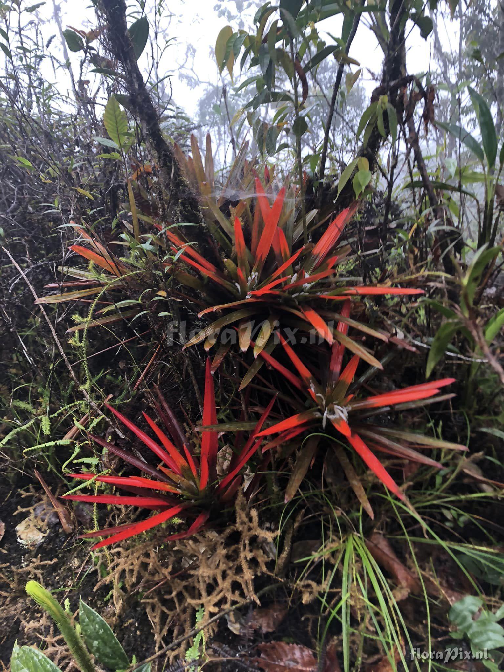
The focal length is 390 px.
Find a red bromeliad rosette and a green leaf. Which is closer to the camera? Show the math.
Red bromeliad rosette: at (269, 279), depth ~ 85.1 cm
Green leaf: at (485, 126), depth ~ 73.5 cm
Depths: 73.5 < 85.1
Closer to the camera: green leaf
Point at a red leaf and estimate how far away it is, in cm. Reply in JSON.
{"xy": [207, 435], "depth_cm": 70.8}
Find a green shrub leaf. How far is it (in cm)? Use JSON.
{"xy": [115, 121], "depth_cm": 80.6}
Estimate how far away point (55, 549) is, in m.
0.795
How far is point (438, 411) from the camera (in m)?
0.751
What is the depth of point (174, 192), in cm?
91.8
